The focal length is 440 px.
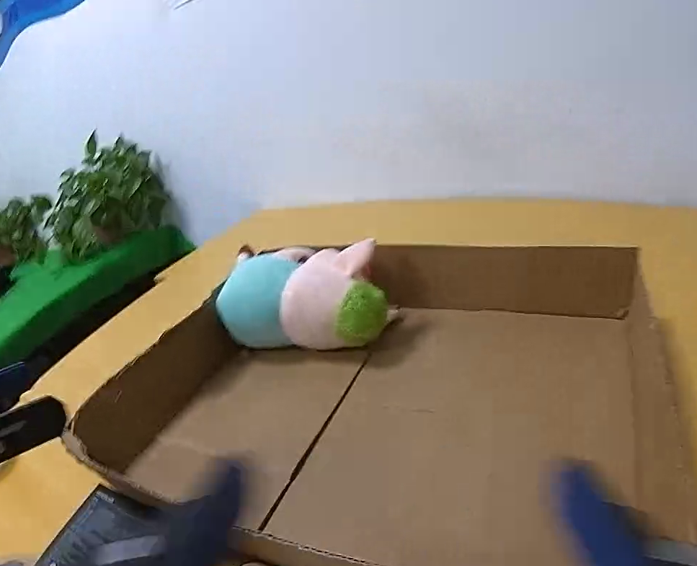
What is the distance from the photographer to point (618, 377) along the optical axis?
339 mm

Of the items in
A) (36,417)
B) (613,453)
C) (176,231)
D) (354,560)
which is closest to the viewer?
(36,417)

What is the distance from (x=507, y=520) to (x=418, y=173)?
837mm

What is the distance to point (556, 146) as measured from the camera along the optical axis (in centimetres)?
81.6

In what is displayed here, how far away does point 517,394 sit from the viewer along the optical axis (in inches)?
13.94

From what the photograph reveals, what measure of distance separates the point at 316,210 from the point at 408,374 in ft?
2.437

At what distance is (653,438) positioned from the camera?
0.754 feet

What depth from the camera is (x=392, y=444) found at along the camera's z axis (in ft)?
1.106

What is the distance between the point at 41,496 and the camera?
1.161ft

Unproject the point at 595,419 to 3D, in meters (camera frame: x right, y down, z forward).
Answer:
(0.198, 0.107, 0.304)

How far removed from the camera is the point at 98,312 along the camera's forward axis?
114.5 centimetres

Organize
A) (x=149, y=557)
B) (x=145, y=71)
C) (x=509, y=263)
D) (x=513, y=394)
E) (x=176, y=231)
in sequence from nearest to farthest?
(x=149, y=557) < (x=513, y=394) < (x=509, y=263) < (x=145, y=71) < (x=176, y=231)

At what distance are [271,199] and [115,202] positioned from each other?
47.5 cm

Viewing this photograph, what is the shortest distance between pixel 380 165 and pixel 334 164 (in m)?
0.117

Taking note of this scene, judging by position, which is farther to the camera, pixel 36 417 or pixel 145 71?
pixel 145 71

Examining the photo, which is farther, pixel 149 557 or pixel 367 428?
pixel 367 428

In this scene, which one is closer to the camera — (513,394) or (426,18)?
(513,394)

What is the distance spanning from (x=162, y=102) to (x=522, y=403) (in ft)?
4.208

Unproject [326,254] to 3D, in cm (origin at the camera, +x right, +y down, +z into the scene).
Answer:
(-2.4, -3.1, 47.7)

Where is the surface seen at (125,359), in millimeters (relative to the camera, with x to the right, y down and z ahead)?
(-328, 101, 584)

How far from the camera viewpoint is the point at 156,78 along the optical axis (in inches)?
45.45

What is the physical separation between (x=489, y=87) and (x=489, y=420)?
732 mm

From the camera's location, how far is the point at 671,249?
0.561 meters
